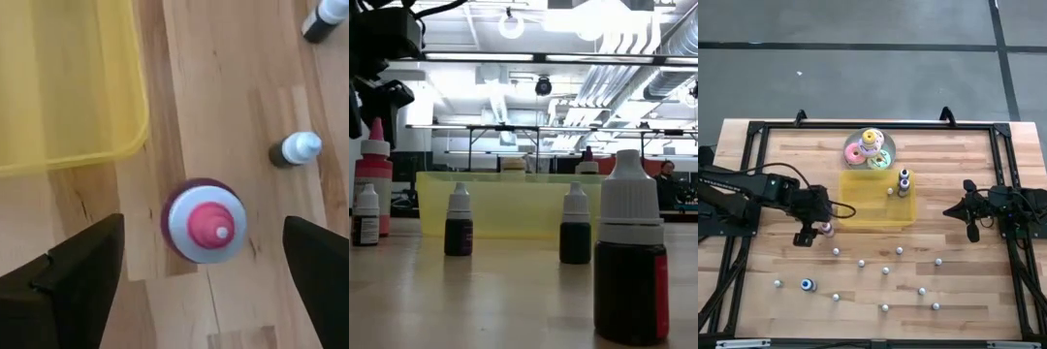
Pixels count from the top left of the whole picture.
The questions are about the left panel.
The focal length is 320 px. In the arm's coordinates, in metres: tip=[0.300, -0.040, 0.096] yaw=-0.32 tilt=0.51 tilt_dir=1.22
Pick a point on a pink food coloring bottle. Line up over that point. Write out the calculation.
Pink food coloring bottle: pixel (202, 222)
Spot straight below the gripper: (211, 232)
Gap right in the image: about -0.004 m
Gap up in the image: about 0.003 m
Image right, in the arm's axes = (cos(yaw), sin(yaw)) = (cos(-0.32), sin(-0.32)) = (0.949, -0.315)
Image up, in the arm's axes = (-sin(yaw), cos(yaw)) = (0.315, 0.949)
Move = gap right * image right + gap up * image up = -0.004 * (0.949, -0.315) + 0.003 * (0.315, 0.949) = (-0.003, 0.004) m
Goal = tip + move = (0.300, -0.040) + (-0.003, 0.004) = (0.297, -0.036) m
Distance to move = sqrt((-0.003)^2 + 0.004^2) = 0.005 m
Already lined up (within 0.02 m)? 0.005 < 0.02, so yes
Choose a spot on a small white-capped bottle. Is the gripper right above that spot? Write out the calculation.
Small white-capped bottle: pixel (295, 150)
Spot straight below the gripper: (211, 232)
Gap right in the image: about 0.051 m
Gap up in the image: about 0.042 m
Image right, in the arm's axes = (cos(yaw), sin(yaw)) = (cos(-0.32), sin(-0.32)) = (0.949, -0.315)
Image up, in the arm's axes = (-sin(yaw), cos(yaw)) = (0.315, 0.949)
Move = gap right * image right + gap up * image up = 0.051 * (0.949, -0.315) + 0.042 * (0.315, 0.949) = (0.062, 0.024) m
Goal = tip + move = (0.300, -0.040) + (0.062, 0.024) = (0.362, -0.016) m
Distance to move = sqrt(0.062^2 + 0.024^2) = 0.066 m
Lined up (within 0.02 m)? 0.066 >= 0.02, so no
